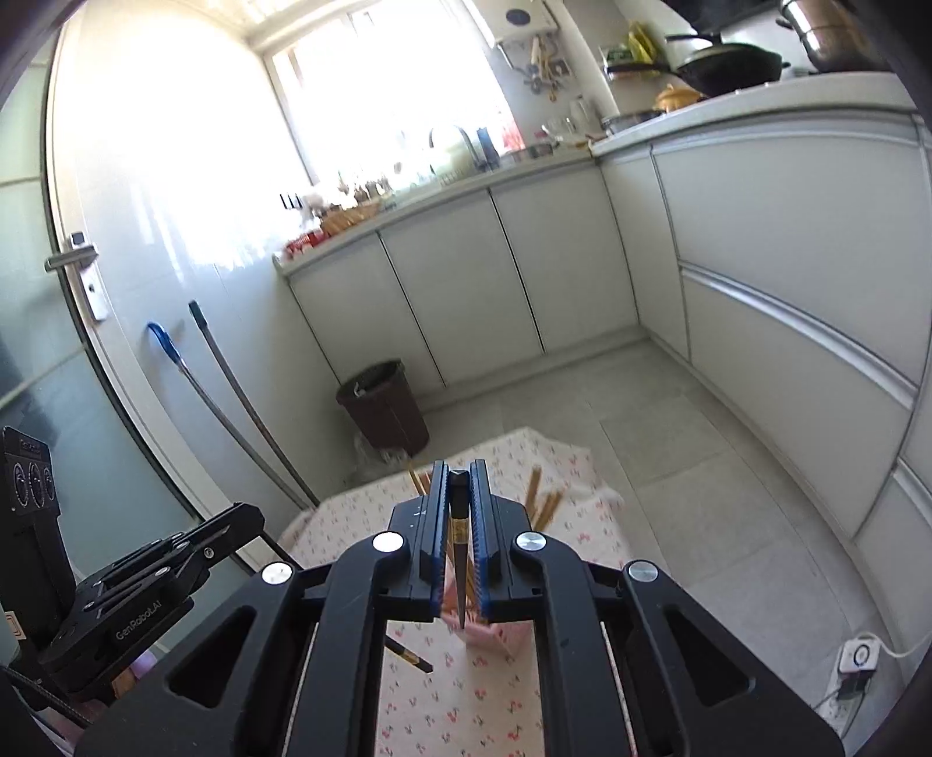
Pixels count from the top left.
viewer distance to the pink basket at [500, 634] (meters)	0.297
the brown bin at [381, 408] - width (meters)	0.220
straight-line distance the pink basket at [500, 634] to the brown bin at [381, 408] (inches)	35.1
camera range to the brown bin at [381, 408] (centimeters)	112.2
